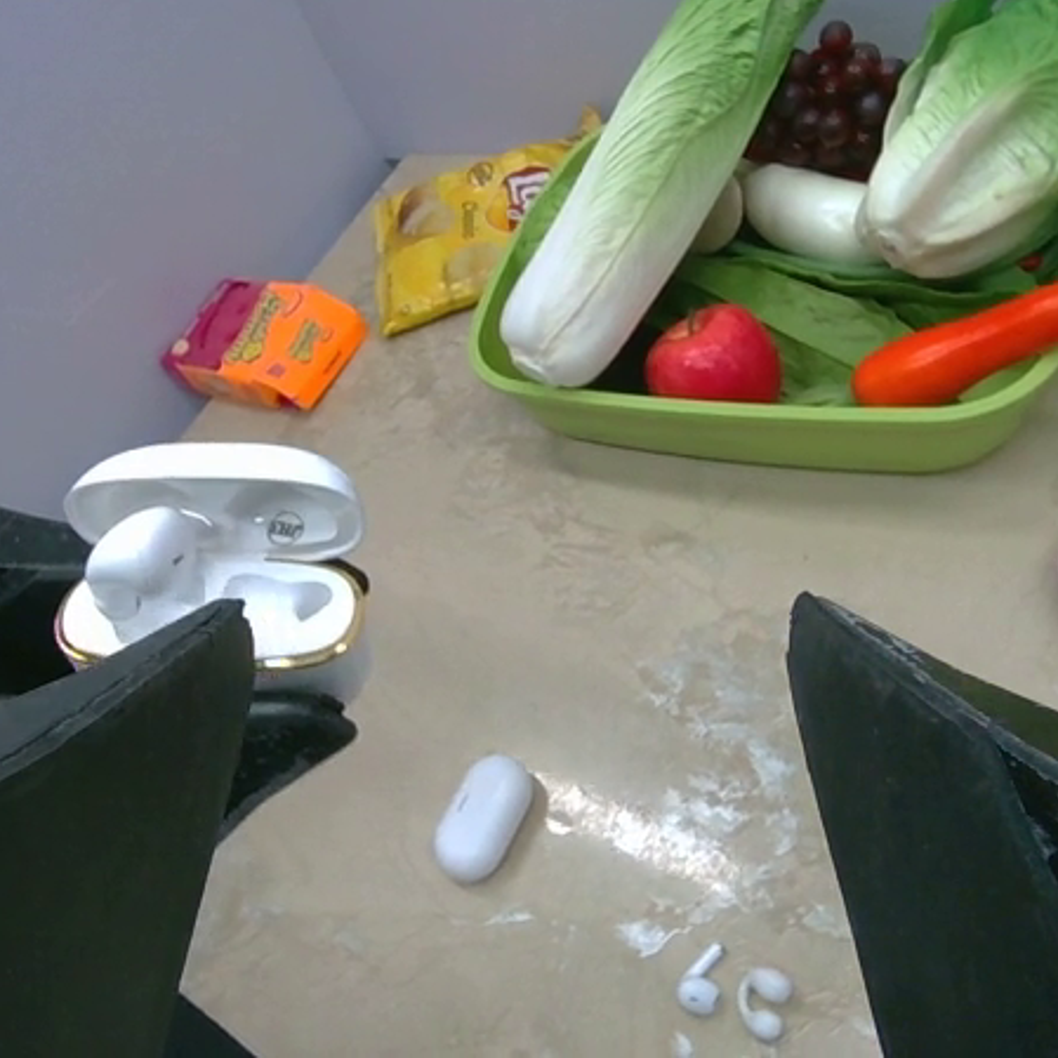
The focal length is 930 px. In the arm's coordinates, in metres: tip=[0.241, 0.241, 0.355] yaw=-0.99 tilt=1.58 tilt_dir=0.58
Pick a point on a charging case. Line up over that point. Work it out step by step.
Charging case: pixel (279, 505)
Where the gripper would land: (817, 1029)
Gap right in the picture ≈ -0.038 m
Gap up in the picture ≈ 0.021 m
Picture right, in the arm's axes = (cos(yaw), sin(yaw)) = (cos(-0.99), sin(-0.99)) = (0.549, -0.836)
Picture up, in the arm's axes = (-sin(yaw), cos(yaw)) = (0.836, 0.549)
Move = gap right * picture right + gap up * picture up = -0.038 * (0.549, -0.836) + 0.021 * (0.836, 0.549) = (-0.003, 0.043) m
Goal = tip + move = (0.241, 0.241) + (-0.003, 0.043) = (0.238, 0.284) m
Length of the move = sqrt((-0.003)^2 + 0.043^2) = 0.043 m
Lined up before moving (within 0.02 m)? 0.043 >= 0.02, so no
